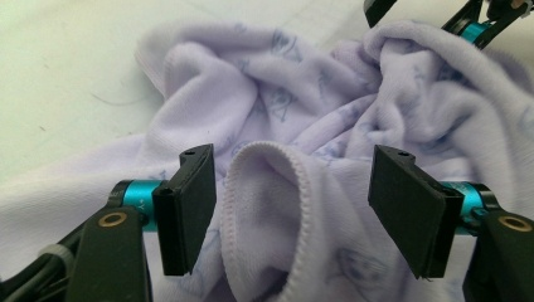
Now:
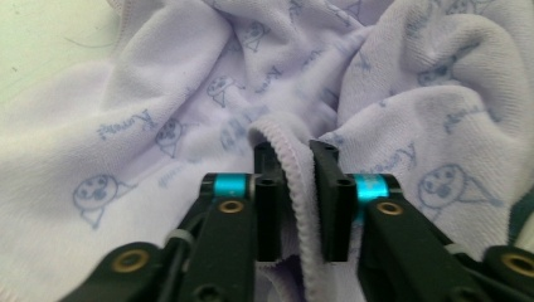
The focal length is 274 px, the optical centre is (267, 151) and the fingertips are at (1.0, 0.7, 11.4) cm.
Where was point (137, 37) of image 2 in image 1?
[169, 102]
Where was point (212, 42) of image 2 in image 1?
[239, 104]
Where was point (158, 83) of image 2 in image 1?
[180, 144]
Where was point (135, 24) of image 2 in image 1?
[168, 88]
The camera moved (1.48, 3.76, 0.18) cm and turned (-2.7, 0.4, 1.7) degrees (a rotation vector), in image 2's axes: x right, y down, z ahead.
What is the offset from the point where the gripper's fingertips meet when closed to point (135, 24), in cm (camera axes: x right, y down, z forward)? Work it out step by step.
In image 1: (168, 88)
Lens distortion: small
Corrected for the turn = (168, 88) rotated by (2.7, -0.4, -1.7) degrees = (163, 77)
Disparity in y = 77 - 24 = 53 px
Pixels from centre = 77 - 151 = -74 px
Depth = (focal length * move down - pixels from centre * move ahead) / disparity = (274 * 3.76 - (-74) * 0.18) / 53 = (1030.24 - (-13.32)) / 53 = 1043.56 / 53 = 19.7 cm
Right of the camera = (x - centre x) * depth / focal length = (135 - 267) * 19.7 / 274 = -9.5 cm
Down from the camera = (y - centre y) * depth / focal length = (24 - 151) * 19.7 / 274 = -9.1 cm
From the fingertips = (right, down, depth) - fingertips = (-9.5, -9.1, 19.7) - (1.0, 0.7, 11.4) = (-10.5, -9.8, 8.3) cm
Is that point where the fingertips would close? no
